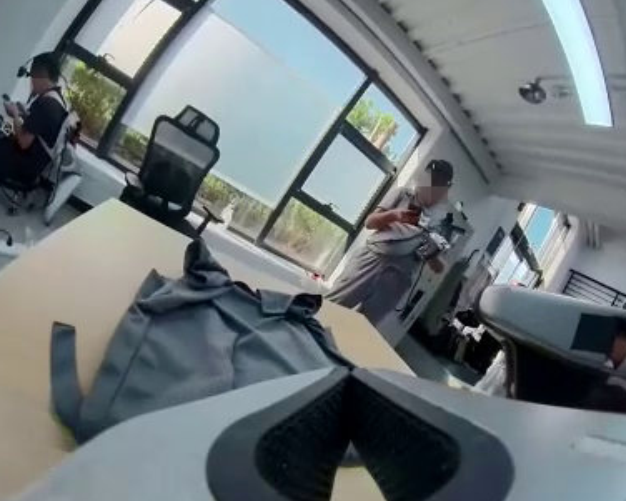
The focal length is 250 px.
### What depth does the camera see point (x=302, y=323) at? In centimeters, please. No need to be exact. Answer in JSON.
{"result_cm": 58}

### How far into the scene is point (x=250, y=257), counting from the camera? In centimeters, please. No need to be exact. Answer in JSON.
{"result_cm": 222}

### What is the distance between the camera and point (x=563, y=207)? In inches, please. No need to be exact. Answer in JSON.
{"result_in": 74}

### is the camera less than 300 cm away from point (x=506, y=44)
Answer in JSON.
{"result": true}

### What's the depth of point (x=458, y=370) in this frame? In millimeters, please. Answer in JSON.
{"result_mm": 2741}

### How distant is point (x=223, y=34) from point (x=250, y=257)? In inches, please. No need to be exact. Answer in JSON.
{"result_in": 78}

